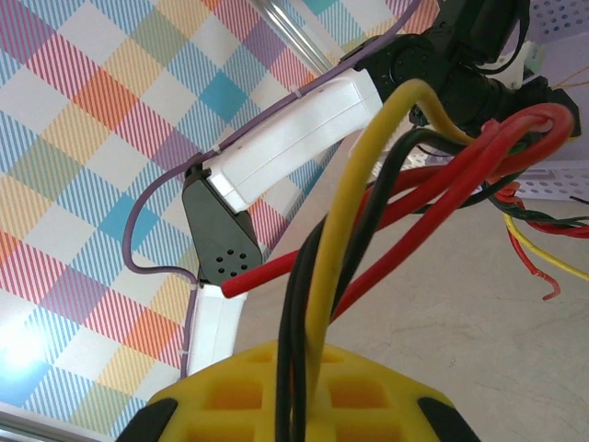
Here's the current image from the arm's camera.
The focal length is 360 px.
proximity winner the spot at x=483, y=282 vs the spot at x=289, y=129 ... The spot at x=289, y=129.
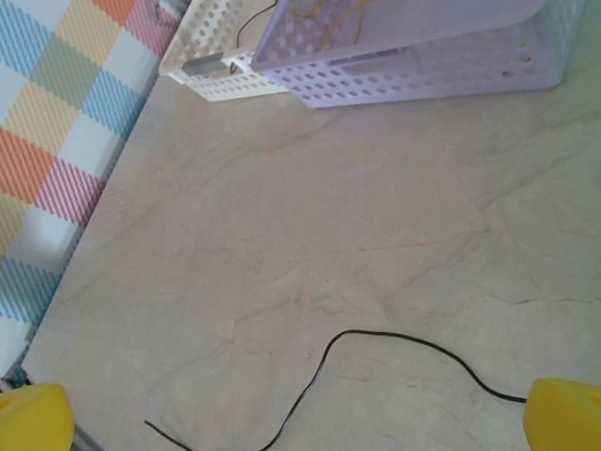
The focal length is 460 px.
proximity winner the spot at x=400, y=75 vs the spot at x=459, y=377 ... The spot at x=459, y=377.
